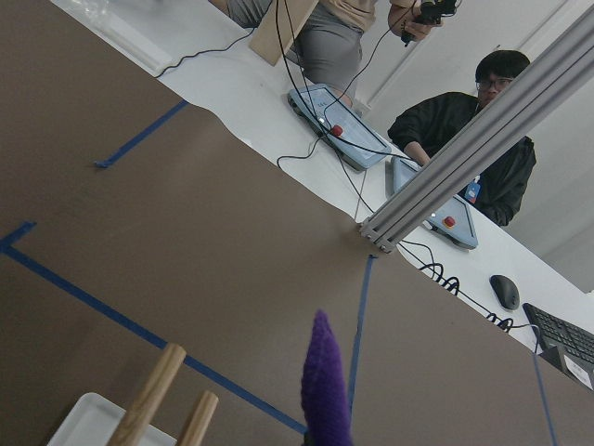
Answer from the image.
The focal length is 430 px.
- nearer to lens (the surface at (337,233) / the surface at (353,42)): The surface at (337,233).
- nearer to lens (the surface at (335,192) / the surface at (496,233)): The surface at (335,192).
- nearer to lens (the surface at (164,207) / the surface at (77,369)): The surface at (77,369).
- the surface at (192,203) camera depth: 579 mm.
